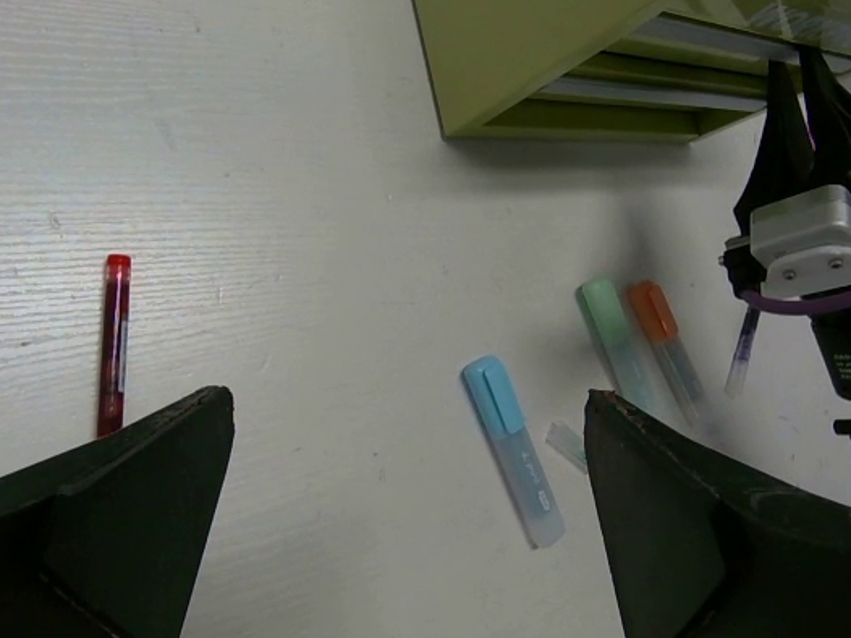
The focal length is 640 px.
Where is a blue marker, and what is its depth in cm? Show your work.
Location: (489, 382)
Endpoints: (479, 360), (553, 542)
Size in pixels = sqrt((553 - 479)^2 + (542 - 360)^2) = 196 px
True size ≈ 11.8 cm
Distance from the camera = focal length * true size / size in pixels = 640 * 11.8 / 196 = 38.5 cm
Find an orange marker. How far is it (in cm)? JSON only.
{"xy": [654, 313], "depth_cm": 45.8}
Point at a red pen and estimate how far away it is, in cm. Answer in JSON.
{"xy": [118, 264], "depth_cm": 26.8}
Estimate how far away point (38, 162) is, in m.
0.260
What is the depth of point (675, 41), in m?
0.317
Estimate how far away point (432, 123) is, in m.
0.383
